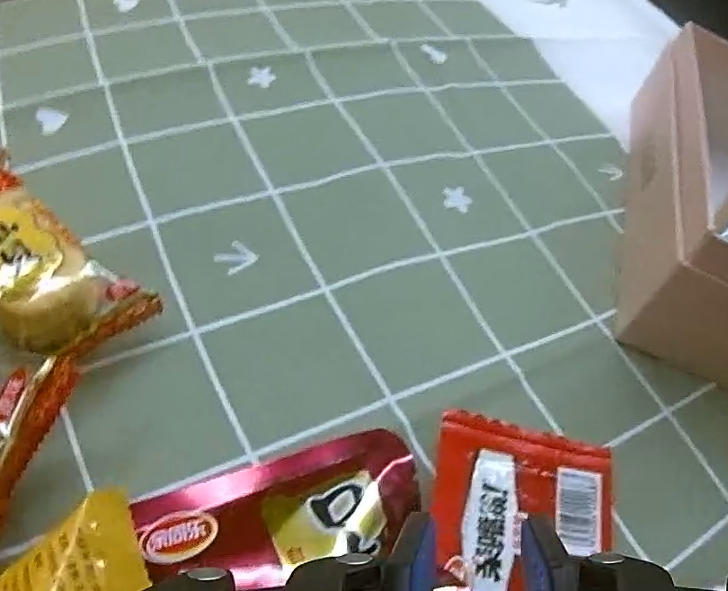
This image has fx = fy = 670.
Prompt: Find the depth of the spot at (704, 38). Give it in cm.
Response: approx. 32.9 cm

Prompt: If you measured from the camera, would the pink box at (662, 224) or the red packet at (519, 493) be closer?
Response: the red packet

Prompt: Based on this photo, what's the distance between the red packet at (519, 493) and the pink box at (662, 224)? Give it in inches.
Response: approx. 5.0 in

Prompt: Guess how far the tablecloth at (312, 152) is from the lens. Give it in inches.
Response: approx. 11.2 in

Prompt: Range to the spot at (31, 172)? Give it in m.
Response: approx. 0.247 m

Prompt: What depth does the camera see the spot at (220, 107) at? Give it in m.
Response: approx. 0.292 m

